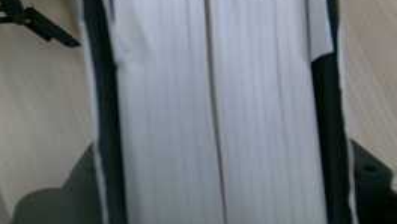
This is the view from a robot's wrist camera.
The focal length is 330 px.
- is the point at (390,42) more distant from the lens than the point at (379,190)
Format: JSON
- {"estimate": true}
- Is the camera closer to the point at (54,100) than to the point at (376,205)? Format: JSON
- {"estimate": false}
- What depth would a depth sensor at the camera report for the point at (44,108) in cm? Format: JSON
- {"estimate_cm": 26.7}
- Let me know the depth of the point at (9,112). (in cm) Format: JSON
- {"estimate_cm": 26.6}
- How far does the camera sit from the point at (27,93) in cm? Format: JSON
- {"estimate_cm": 26.8}
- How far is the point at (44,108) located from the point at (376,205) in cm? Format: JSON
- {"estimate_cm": 25.6}
